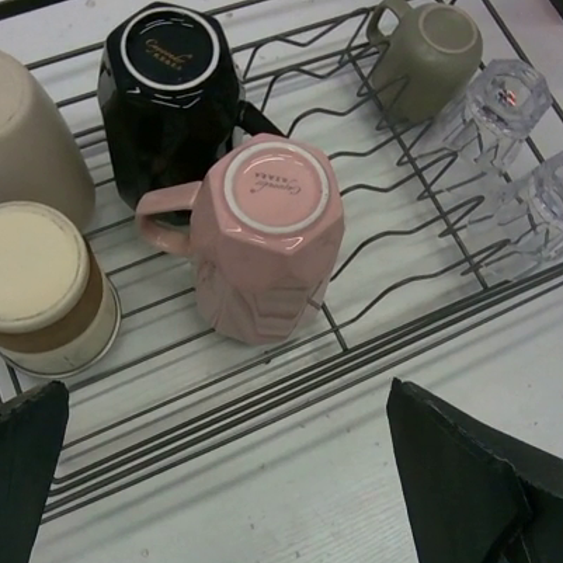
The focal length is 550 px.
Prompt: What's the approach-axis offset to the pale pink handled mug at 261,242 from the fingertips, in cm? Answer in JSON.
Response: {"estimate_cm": 10.7}

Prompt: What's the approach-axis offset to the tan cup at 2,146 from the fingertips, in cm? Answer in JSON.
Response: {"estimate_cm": 14.9}

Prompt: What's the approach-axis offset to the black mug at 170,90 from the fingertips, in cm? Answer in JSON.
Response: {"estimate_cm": 16.8}

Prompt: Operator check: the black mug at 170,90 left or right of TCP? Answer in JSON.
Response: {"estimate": "left"}

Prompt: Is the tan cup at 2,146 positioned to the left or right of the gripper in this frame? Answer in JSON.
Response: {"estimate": "left"}

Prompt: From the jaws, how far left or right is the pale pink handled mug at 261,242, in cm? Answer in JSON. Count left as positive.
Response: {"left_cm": -1.3}

